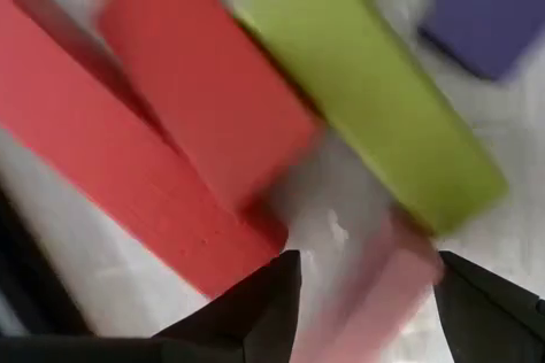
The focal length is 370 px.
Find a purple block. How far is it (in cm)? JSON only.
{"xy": [482, 30], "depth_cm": 8.2}
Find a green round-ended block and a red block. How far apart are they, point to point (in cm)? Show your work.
Green round-ended block: at (329, 39), depth ≈ 8.3 cm
Red block: at (239, 124), depth ≈ 8.5 cm
Difference in the image plane ≈ 2.8 cm
Depth difference = 8.5 − 8.3 = 0.2 cm
Straight-line distance = √(difference in the image plane² + depth difference²) = √(2.8² + 0.2²) = 2.8 cm
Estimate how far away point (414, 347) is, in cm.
13.3
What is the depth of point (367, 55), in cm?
8.4
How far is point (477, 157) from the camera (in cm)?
9.2
